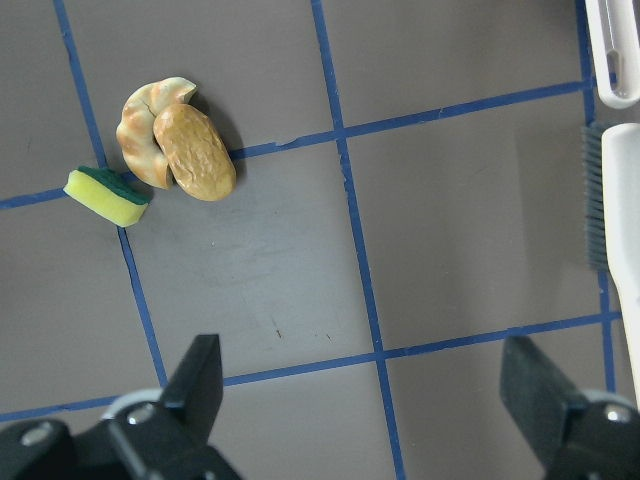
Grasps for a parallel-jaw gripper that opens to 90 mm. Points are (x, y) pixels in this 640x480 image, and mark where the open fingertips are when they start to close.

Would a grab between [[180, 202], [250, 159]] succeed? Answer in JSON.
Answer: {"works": true}

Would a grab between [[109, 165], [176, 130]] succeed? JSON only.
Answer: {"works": false, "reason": "finger_hits_object"}

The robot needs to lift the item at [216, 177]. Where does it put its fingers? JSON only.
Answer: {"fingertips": [[167, 170], [235, 136]]}

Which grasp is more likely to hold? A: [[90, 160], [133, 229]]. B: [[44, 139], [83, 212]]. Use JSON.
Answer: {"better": "A", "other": "slips"}

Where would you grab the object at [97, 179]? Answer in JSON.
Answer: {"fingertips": [[95, 215], [127, 175]]}

